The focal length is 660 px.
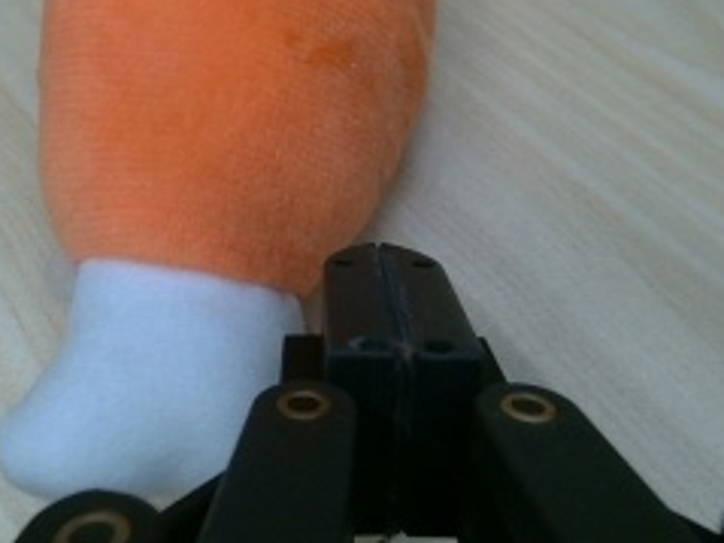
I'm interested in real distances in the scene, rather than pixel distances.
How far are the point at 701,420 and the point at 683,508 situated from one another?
17 millimetres

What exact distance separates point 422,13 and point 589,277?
0.205 feet

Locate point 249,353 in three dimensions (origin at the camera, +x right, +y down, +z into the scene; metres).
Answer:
(-0.015, 0.011, 0.087)

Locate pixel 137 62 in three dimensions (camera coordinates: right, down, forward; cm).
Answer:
(-3.5, -3.3, 10.0)

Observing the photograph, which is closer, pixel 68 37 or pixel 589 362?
pixel 68 37

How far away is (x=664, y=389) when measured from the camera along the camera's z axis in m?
0.131

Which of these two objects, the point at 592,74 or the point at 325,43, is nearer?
the point at 325,43

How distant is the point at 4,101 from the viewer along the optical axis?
147 millimetres

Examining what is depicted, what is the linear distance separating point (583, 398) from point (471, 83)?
7.4 centimetres

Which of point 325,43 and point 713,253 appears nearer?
point 325,43

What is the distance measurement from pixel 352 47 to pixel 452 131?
0.157ft

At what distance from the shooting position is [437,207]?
14.2 cm

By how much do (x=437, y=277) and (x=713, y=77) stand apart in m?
0.106

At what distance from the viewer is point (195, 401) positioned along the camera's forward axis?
0.090 metres

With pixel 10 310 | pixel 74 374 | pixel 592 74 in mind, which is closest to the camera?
pixel 74 374

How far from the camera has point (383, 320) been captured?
82 millimetres

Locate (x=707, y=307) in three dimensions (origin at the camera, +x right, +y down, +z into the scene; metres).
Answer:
(0.069, 0.007, 0.137)

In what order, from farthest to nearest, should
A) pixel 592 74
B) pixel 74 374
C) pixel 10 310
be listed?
pixel 592 74
pixel 10 310
pixel 74 374

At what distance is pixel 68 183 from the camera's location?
0.102 metres

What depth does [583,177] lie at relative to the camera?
0.146 metres

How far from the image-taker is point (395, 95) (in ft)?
0.378

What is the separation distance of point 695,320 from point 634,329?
12 millimetres

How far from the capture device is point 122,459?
9.8 centimetres
